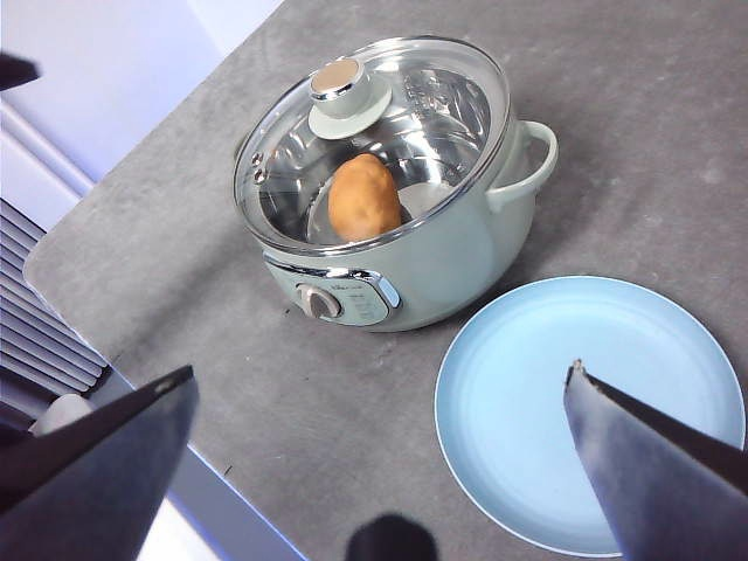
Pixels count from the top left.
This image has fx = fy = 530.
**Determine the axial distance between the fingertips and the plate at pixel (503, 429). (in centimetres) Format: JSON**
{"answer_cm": 21.0}

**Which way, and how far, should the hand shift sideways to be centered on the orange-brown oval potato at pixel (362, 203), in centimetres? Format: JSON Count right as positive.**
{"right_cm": -1.6}

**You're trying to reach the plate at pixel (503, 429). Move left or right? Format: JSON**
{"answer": "right"}

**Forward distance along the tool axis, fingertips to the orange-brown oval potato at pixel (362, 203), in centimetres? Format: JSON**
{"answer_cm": 32.1}

